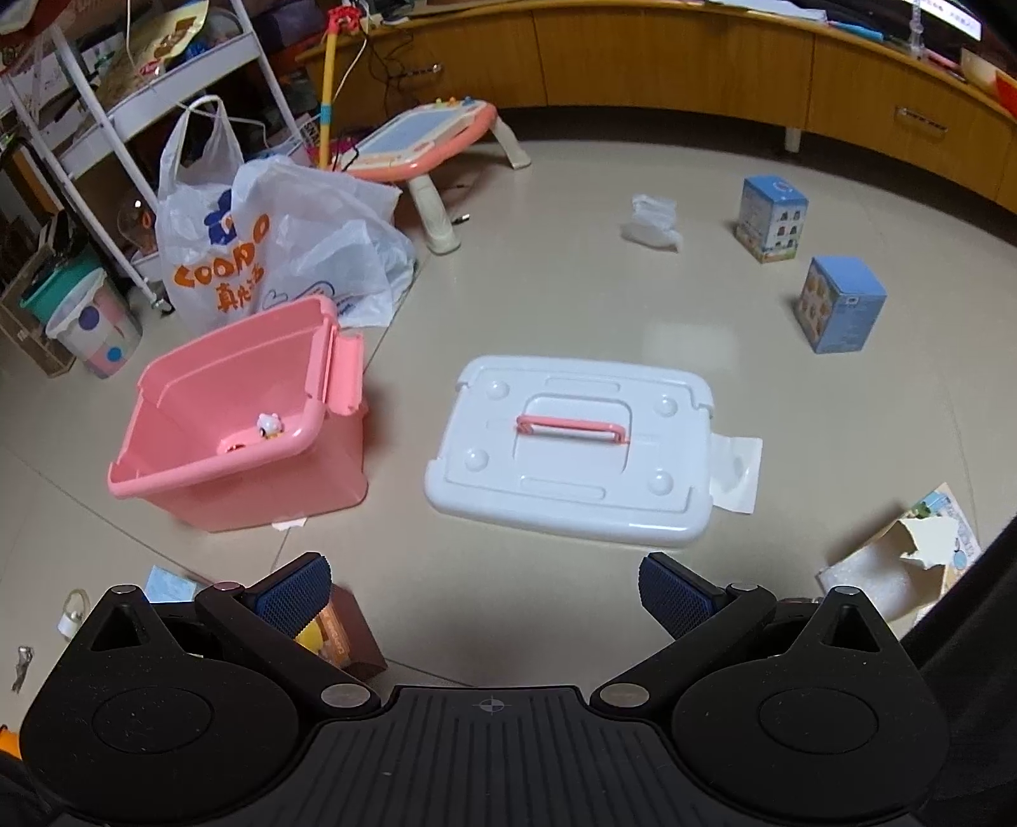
- Looking at this picture, how long is the white lid near x=572, y=458? Roughly is fine.
- I make the white lid near x=572, y=458 about 28 cm.
- How far is the white lid near x=572, y=458 from me, looking through this camera? Roughly is fine.
- 46 cm or so.
